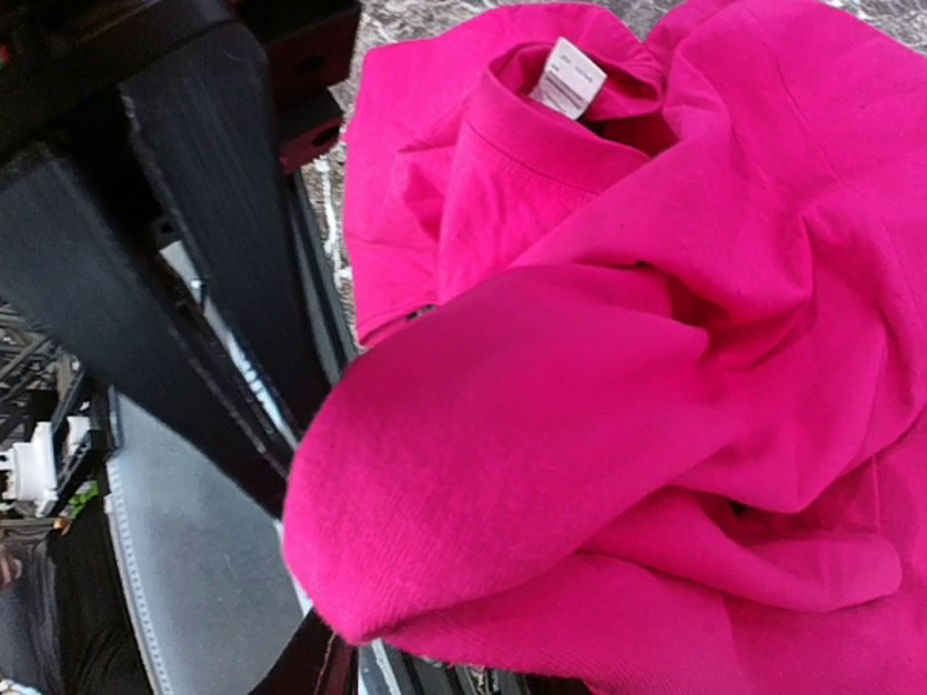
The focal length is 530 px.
Input: In gripper coordinates, how is the neck label @ (566, 77) offset from the fingertips?
1. 58mm to the left, 96mm down and 155mm forward
2. 58mm to the right, 96mm down and 155mm forward
3. 58mm to the left, 96mm up and 155mm forward
4. 58mm to the right, 96mm up and 155mm forward
Output: 4. 58mm to the right, 96mm up and 155mm forward
